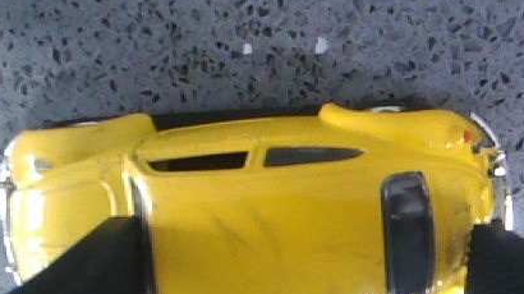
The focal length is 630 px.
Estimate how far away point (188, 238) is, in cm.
10.9
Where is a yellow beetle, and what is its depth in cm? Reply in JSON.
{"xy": [304, 228], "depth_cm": 11.0}
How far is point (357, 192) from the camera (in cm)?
11.1
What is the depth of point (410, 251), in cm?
11.2
